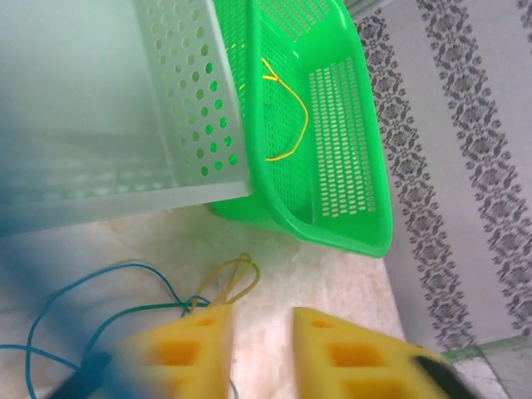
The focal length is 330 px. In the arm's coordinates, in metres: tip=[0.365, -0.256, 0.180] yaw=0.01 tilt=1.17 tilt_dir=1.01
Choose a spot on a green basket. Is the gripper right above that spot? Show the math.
Green basket: pixel (342, 165)
Spot straight below the gripper: (42, 334)
Offset right in the image ≈ 0.296 m
Offset up in the image ≈ 0.229 m
Image right, in the arm's axes = (cos(yaw), sin(yaw)) = (cos(0.01), sin(0.01)) = (1.000, 0.010)
Image up, in the arm's axes = (-sin(yaw), cos(yaw)) = (-0.010, 1.000)
Move = offset right × image right + offset up × image up = 0.296 × (1.000, 0.010) + 0.229 × (-0.010, 1.000) = (0.294, 0.232) m
New position = tip + move = (0.365, -0.256) + (0.294, 0.232) = (0.659, -0.024) m
Distance to move = √(0.294² + 0.232²) = 0.375 m
Lined up (within 0.02 m)? 0.375 ≥ 0.02, so no
